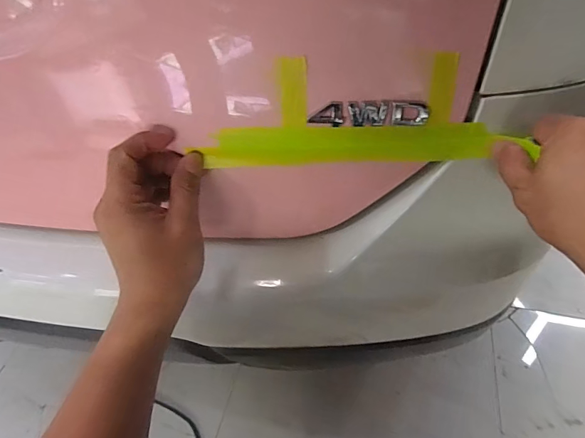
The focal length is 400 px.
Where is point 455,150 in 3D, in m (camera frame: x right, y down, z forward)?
(0.124, -0.052, 0.303)

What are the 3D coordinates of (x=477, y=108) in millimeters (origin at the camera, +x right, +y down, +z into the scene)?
(139, -83, 297)

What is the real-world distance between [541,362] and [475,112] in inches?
33.61

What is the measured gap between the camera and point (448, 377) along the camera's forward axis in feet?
2.965

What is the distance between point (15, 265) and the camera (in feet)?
4.556

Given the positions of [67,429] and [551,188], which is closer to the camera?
[551,188]

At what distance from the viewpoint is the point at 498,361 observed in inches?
36.93

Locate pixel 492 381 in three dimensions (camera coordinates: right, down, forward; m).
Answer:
(0.454, 0.370, 0.905)

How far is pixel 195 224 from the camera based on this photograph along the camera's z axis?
0.976 ft

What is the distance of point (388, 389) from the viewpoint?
889 millimetres

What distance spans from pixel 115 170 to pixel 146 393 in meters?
0.169

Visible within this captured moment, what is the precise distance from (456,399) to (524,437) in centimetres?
15.3

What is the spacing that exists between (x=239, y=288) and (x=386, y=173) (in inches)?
6.96

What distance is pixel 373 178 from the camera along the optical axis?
343mm

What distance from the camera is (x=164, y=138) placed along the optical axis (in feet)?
0.978

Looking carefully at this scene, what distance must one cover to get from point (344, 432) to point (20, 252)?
1.262 m

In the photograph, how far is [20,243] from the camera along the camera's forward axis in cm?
139.7

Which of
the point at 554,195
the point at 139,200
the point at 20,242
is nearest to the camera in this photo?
the point at 554,195

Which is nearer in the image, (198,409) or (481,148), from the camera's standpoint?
(481,148)

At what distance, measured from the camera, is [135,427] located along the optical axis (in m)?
0.297

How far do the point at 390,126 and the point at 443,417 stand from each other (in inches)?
31.15

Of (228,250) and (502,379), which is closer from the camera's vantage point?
(228,250)

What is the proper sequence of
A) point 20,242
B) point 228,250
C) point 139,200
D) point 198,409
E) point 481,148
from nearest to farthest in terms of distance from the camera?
point 139,200 < point 481,148 < point 228,250 < point 198,409 < point 20,242
